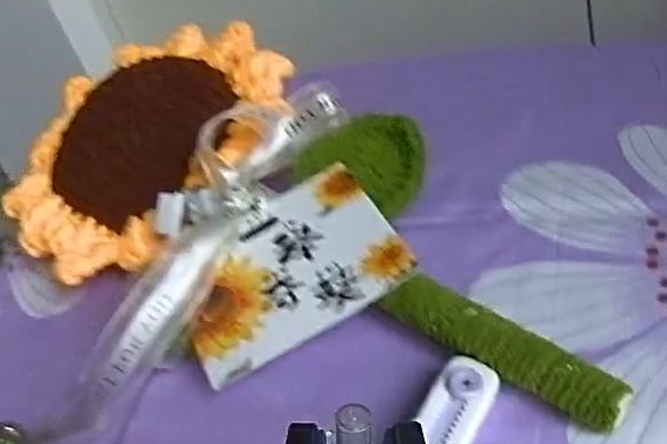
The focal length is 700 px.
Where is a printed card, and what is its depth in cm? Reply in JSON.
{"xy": [321, 256], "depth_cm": 33.1}
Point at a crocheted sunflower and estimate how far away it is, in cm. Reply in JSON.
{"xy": [118, 144], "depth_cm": 38.6}
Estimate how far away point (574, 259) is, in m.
0.33
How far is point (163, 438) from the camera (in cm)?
31.7
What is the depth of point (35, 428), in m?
0.34
